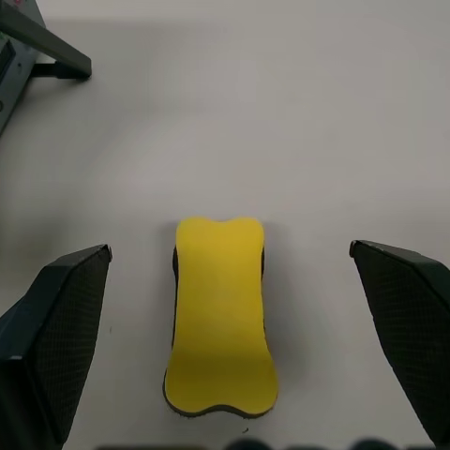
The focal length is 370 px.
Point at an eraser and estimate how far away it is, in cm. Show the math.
Pixel: (219, 313)
Endpoints: (220, 221), (220, 410)
Size in pixels = 410 - 221 = 189 px
Physical size ≈ 6.8 cm
Depth = focal length · physical size / size in pixels = 370 · 6.8 / 189 = 13.3 cm
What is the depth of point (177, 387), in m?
0.117
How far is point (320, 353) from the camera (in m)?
0.131
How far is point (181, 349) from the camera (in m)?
0.123
